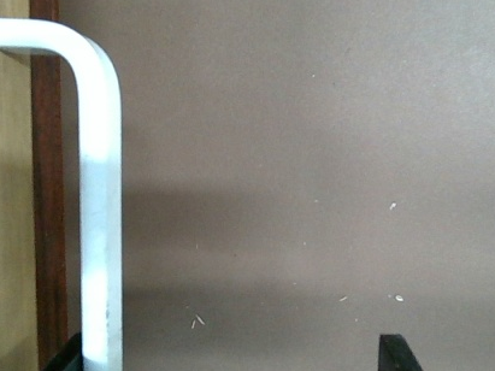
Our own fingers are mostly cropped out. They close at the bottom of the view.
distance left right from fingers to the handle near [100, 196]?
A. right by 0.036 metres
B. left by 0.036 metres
B
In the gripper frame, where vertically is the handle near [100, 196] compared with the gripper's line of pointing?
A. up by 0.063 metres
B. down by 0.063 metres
A
